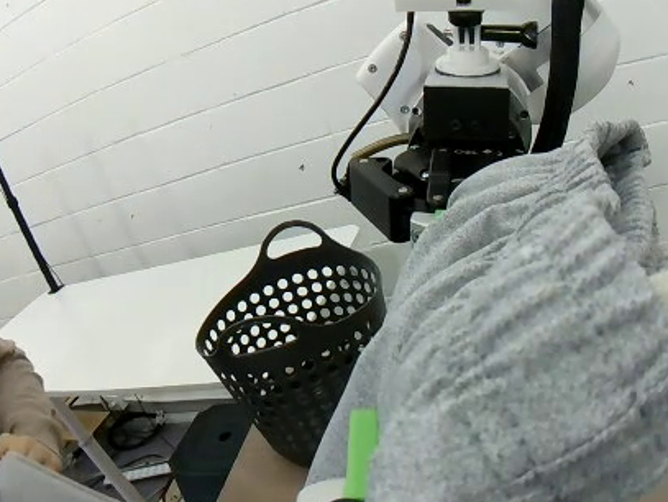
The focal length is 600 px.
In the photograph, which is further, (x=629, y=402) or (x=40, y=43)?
(x=40, y=43)

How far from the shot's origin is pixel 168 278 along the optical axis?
154.1 centimetres

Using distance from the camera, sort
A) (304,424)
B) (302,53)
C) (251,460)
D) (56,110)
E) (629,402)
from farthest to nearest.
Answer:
(56,110) > (302,53) > (251,460) > (304,424) > (629,402)

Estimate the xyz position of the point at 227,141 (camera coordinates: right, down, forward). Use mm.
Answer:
(-343, -352, 1873)

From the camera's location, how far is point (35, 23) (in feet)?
5.905

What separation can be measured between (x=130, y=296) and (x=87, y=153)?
75.5 cm

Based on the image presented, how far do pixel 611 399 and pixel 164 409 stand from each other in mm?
2569

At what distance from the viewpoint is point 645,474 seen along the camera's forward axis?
0.069m

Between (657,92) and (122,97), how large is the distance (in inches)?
66.62

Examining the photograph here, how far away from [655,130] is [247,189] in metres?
1.300

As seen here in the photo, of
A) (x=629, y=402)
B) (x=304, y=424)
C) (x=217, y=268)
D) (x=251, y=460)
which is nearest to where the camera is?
(x=629, y=402)

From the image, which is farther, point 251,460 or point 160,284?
point 160,284

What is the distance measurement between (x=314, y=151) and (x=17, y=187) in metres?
1.248

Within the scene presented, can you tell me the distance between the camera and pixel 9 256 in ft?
7.641

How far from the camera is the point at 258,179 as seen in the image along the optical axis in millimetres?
1907

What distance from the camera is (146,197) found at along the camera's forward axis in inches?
79.82

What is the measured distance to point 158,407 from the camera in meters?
2.452

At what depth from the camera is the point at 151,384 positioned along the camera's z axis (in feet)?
3.495

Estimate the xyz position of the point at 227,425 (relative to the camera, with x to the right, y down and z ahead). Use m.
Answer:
(-0.263, 0.432, 1.411)

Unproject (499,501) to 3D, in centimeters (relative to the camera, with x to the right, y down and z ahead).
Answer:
(2.2, 3.3, 7.3)

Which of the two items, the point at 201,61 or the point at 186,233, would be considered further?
the point at 186,233

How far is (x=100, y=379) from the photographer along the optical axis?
1.143 m

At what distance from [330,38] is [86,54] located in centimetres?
84.7
